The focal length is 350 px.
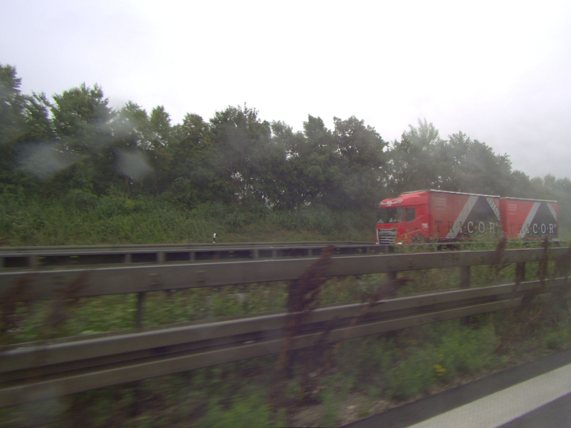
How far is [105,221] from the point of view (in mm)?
23870

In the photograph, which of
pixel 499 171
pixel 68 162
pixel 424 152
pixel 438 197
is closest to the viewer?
pixel 438 197

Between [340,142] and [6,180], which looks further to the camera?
[340,142]

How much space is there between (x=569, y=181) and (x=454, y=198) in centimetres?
5783

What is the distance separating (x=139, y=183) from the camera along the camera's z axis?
28.9 metres

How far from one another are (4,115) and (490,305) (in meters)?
31.4

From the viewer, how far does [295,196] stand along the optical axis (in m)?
34.5

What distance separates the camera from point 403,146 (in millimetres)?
42868

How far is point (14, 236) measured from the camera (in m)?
20.8

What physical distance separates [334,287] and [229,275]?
190 cm

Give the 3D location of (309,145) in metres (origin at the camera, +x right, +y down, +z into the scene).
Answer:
(2.49, -6.82, 36.29)

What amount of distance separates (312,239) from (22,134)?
2231cm

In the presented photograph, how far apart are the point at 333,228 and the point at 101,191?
61.0ft

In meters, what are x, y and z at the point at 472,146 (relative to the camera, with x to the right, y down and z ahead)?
(26.33, -9.20, 47.99)

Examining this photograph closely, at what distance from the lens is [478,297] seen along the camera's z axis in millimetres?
4178

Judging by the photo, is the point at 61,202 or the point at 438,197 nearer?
the point at 438,197

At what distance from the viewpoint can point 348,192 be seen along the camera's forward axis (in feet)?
115

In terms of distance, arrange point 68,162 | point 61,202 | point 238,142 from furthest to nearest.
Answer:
point 238,142
point 68,162
point 61,202

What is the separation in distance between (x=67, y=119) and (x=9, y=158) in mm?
4444

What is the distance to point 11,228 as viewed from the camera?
21346 millimetres

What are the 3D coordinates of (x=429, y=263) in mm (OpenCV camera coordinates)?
(1682, 552, 4011)

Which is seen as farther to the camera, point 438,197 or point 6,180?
point 6,180

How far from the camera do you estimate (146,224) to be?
24.7 meters
